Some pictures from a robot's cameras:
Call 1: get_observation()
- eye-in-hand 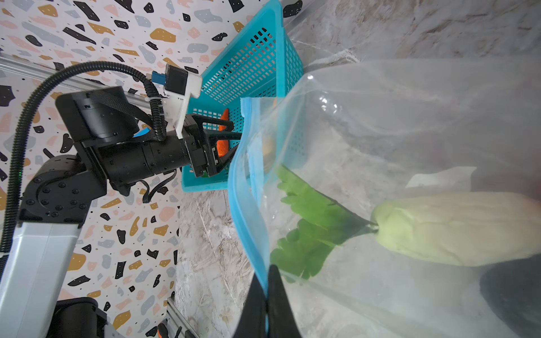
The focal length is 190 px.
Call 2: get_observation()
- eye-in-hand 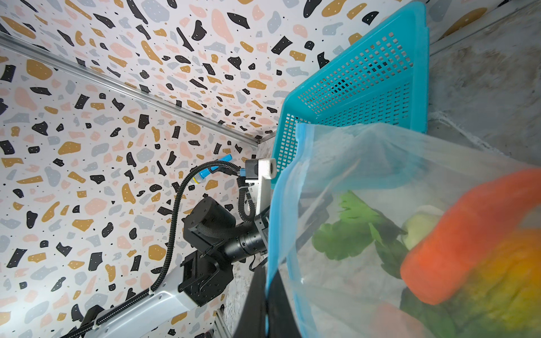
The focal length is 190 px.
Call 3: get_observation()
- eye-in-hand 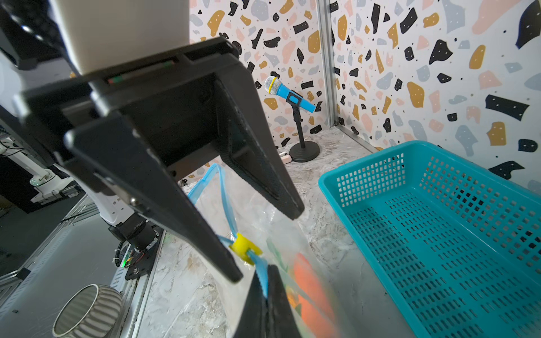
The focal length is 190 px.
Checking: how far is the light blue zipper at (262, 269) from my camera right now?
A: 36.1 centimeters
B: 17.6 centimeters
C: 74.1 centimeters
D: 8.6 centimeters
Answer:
D
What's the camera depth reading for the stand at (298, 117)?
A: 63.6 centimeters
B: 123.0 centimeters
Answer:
A
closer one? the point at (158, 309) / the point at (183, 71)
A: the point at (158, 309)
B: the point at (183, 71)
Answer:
B
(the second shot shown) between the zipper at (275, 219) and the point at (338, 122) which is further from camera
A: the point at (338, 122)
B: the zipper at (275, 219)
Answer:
A
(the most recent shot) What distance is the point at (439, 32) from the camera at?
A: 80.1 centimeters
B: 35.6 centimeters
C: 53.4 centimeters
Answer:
B
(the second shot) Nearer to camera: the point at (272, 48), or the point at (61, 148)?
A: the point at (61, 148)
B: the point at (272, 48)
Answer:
B
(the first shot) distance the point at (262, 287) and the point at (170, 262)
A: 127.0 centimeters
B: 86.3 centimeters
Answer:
B
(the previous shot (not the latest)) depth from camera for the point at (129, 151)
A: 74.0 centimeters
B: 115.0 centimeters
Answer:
A
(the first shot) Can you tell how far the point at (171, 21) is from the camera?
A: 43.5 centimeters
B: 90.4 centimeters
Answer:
A
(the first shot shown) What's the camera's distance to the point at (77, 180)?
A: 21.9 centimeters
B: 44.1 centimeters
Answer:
A
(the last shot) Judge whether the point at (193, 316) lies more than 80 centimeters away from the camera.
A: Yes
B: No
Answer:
B
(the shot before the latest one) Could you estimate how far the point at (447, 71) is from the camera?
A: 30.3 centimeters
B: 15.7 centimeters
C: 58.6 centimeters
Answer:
A
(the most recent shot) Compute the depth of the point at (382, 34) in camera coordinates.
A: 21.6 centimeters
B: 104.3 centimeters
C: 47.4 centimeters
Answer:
C
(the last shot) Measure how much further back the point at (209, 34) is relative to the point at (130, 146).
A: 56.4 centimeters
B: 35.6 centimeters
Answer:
A
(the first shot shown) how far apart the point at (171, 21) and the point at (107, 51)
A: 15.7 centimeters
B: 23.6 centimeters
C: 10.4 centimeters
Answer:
B
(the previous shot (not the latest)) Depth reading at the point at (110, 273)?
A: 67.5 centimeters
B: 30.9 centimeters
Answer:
A
